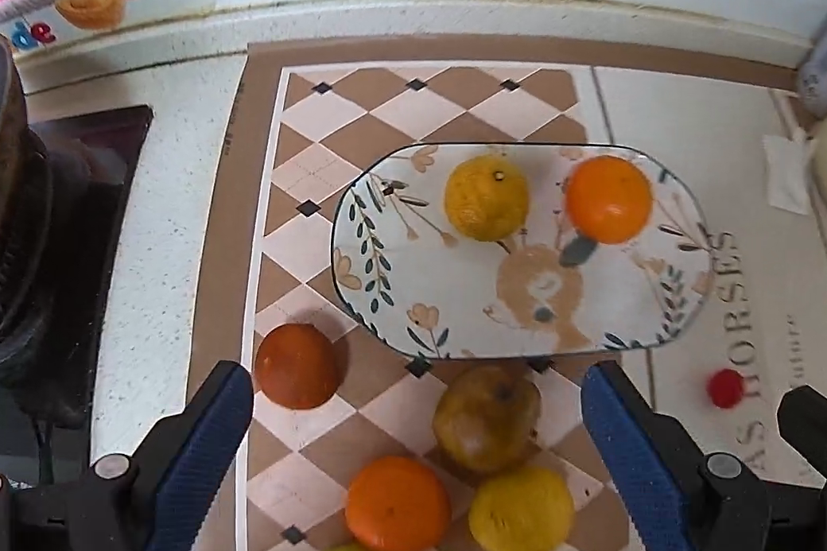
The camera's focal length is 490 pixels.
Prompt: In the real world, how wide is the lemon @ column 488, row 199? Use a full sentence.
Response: The width across the lemon @ column 488, row 199 works out to 5.6 centimetres.

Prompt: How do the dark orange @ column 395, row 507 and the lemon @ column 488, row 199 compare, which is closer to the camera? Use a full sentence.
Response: Measured from the camera, the closer of the dark orange @ column 395, row 507 and the lemon @ column 488, row 199 is the dark orange.

